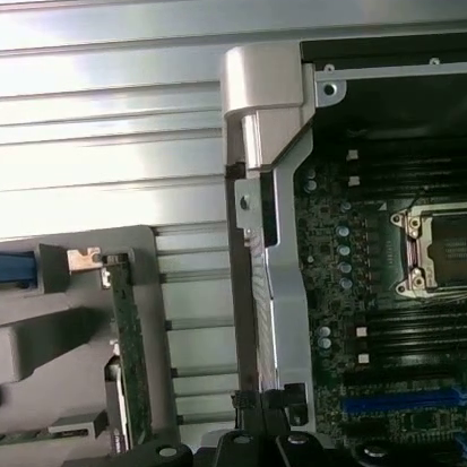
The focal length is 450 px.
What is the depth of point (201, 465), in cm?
10.3
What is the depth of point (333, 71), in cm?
20.8
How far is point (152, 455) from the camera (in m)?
0.097
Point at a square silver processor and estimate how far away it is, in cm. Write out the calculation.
Pixel: (457, 242)
Opposite edges: (452, 203), (459, 296)
Span in pixels = sqrt((459 - 452)**2 + (296 - 203)**2) = 93 px
True span ~ 7.4 cm
Distance from the camera = focal length * true span / span in pixels = 450 * 7.4 / 93 = 35.8 cm
